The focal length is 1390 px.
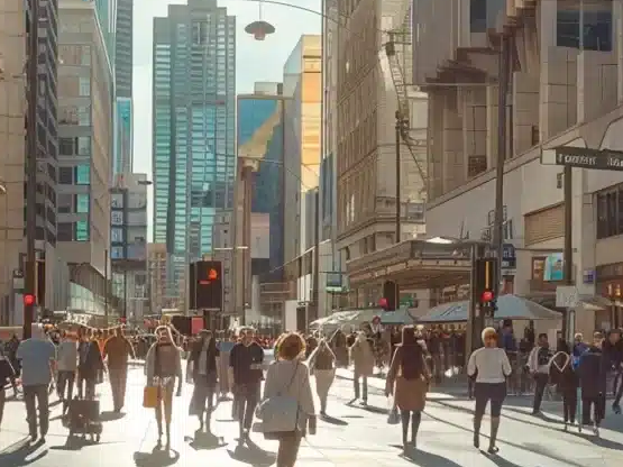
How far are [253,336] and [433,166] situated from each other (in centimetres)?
5051

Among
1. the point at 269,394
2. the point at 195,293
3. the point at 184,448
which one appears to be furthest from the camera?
the point at 195,293

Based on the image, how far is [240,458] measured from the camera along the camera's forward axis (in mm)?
18265

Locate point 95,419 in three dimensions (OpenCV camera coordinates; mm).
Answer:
(-3295, 2843, 21059)

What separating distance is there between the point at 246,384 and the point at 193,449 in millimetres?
1634

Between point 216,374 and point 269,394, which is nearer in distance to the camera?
point 269,394

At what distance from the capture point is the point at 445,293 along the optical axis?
227 feet

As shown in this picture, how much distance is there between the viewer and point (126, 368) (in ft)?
85.4

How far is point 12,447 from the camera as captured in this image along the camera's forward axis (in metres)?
19.5

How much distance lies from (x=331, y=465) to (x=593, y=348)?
756 cm

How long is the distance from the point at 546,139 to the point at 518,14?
6242 millimetres

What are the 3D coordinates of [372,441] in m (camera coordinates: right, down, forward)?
(0.93, 3.20, 21.33)

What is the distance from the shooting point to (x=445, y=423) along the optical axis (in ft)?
84.7

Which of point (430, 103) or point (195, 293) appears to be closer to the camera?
point (195, 293)

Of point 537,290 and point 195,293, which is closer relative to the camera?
point 195,293

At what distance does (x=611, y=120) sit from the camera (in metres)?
44.5

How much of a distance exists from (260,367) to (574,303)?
13.0 m

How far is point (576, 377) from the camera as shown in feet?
79.6

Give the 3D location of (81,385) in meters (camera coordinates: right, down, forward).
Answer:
(-4.18, 2.76, 24.99)

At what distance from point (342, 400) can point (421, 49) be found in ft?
117

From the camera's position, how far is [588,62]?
4726 centimetres

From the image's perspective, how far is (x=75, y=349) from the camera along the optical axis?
2540 centimetres

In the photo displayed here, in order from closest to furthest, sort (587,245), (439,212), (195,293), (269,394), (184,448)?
(269,394) < (184,448) < (195,293) < (587,245) < (439,212)
